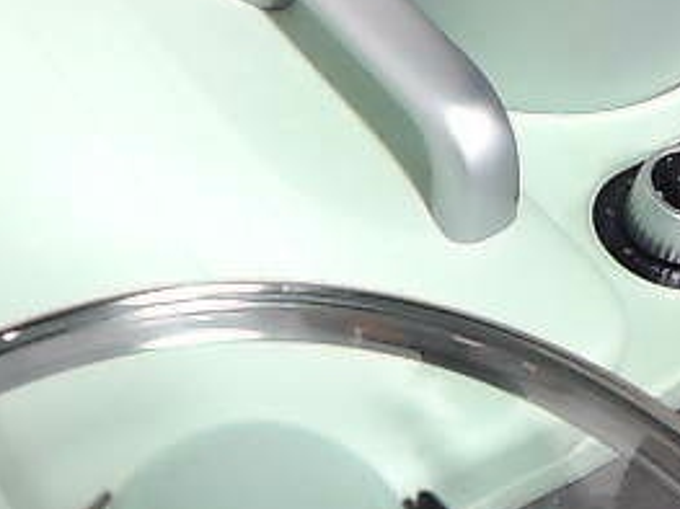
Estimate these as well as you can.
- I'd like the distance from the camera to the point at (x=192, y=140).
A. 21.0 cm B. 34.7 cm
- B
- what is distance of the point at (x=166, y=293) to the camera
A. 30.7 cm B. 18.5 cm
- B
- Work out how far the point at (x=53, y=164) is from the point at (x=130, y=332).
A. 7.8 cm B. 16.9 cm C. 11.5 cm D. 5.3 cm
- B
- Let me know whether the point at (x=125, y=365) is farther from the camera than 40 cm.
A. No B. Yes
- A
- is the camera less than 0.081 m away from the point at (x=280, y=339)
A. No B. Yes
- A
